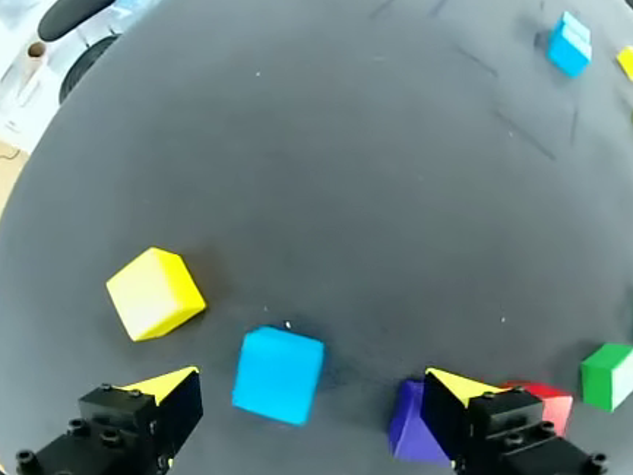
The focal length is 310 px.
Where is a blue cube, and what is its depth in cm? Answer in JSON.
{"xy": [278, 363], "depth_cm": 10.8}
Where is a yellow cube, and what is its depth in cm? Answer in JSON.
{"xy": [155, 294], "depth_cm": 11.3}
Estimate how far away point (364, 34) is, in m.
0.156
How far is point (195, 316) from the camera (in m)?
0.141
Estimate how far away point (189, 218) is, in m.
0.146
